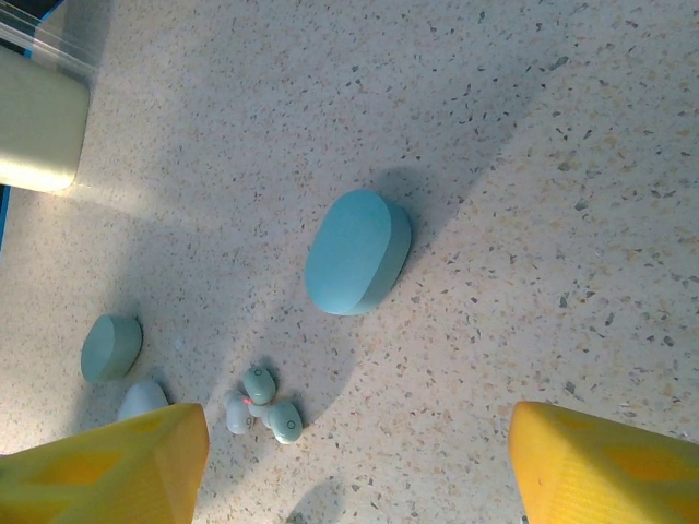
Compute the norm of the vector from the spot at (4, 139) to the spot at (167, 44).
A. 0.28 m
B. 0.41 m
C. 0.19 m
C. 0.19 m
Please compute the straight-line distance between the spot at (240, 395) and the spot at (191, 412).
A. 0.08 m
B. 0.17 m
B. 0.17 m
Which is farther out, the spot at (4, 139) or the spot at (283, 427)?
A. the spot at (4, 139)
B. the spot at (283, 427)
A. the spot at (4, 139)
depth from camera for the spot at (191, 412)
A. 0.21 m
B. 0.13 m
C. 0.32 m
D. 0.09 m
D. 0.09 m
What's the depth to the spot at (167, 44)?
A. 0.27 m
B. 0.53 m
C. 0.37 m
C. 0.37 m
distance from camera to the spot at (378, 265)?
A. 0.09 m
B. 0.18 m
B. 0.18 m
